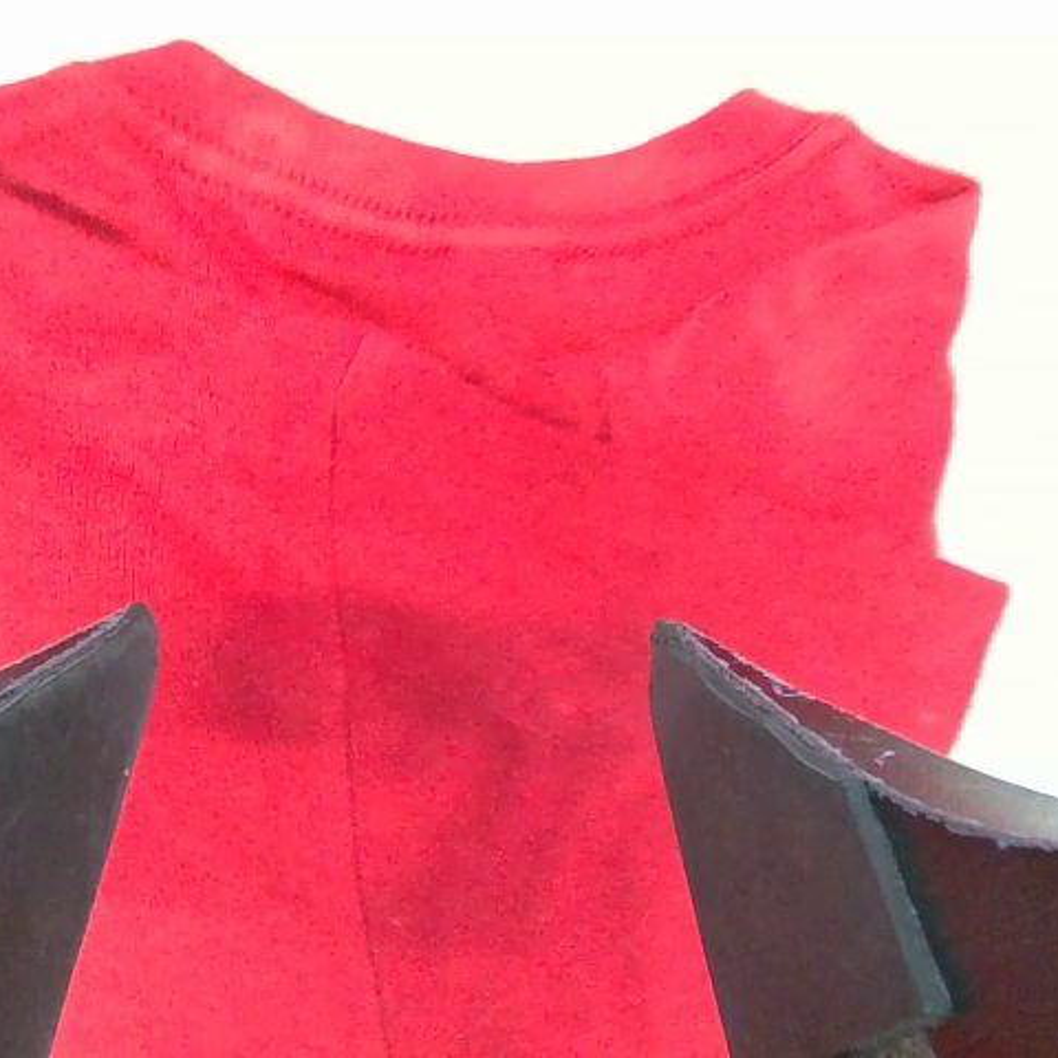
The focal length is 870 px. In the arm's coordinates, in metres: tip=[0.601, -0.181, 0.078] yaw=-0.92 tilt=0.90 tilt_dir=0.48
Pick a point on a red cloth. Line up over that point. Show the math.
Red cloth: at (415, 419)
Where the gripper would land: (363, 610)
Error right in the image ≈ 0.011 m
Error up in the image ≈ 0.044 m
Image right, in the arm's axes = (cos(yaw), sin(yaw)) = (cos(-0.92), sin(-0.92)) = (0.606, -0.796)
Image up, in the arm's axes = (-sin(yaw), cos(yaw)) = (0.796, 0.606)
Move = error right · image right + error up · image up = 0.011 · (0.606, -0.796) + 0.044 · (0.796, 0.606) = (0.042, 0.018) m
Target = tip + move = (0.601, -0.181) + (0.042, 0.018) = (0.643, -0.163) m
Length of the move = √(0.042² + 0.018²) = 0.046 m
Lined up before the move (within 0.02 m)? 0.046 ≥ 0.02, so no
